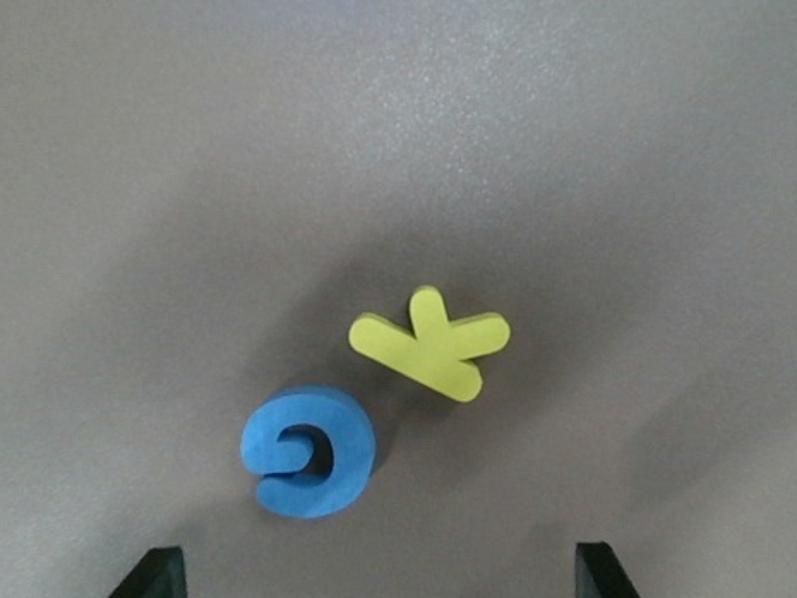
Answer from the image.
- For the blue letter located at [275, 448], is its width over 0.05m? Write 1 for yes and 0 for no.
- 0
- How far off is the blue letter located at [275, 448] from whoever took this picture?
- Around 0.158m
